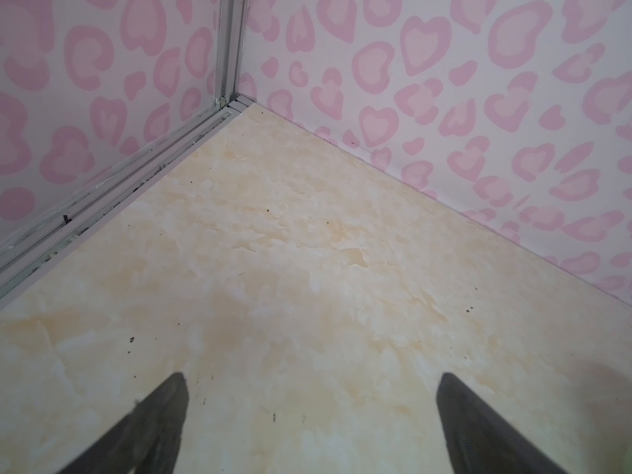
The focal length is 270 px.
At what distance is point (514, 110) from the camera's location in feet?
1.393

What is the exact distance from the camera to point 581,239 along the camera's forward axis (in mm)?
522

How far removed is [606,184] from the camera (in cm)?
45.2

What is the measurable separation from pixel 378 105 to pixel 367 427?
0.456 metres

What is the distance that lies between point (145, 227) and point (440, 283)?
387 millimetres

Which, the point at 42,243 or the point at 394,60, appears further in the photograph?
the point at 394,60

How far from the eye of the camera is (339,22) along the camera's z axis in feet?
1.377

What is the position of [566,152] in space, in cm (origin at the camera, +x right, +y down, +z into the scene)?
(41.0, -13.0, 44.0)

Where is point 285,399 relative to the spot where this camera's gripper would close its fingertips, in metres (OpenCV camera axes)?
(-0.025, 0.084, 0.142)

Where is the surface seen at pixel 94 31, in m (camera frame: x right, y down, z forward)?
(-0.228, -0.199, 0.268)

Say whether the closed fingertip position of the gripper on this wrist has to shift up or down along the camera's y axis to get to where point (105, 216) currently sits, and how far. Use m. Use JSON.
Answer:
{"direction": "up", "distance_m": 0.072}

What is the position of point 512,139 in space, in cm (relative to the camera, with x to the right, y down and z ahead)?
(33.0, -15.4, 45.0)

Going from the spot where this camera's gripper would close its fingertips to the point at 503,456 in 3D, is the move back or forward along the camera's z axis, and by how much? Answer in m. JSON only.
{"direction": "back", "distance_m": 0.031}

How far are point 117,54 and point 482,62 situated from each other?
49.1 cm

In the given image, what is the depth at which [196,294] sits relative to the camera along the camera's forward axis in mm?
262

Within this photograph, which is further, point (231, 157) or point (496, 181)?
point (496, 181)

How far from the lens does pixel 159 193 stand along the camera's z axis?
1.029 feet

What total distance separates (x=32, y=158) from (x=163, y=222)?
0.135 m

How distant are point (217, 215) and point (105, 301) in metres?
0.137

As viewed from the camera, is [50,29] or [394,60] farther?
[394,60]

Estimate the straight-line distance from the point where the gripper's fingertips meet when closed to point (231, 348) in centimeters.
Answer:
17.4

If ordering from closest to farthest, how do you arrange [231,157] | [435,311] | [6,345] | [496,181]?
[6,345], [435,311], [231,157], [496,181]

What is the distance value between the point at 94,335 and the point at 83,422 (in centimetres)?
5.8

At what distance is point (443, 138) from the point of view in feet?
1.578

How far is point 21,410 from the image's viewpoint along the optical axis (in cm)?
17.7

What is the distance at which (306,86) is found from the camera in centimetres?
49.4

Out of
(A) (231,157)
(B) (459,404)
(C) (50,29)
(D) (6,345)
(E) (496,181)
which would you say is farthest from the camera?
(E) (496,181)
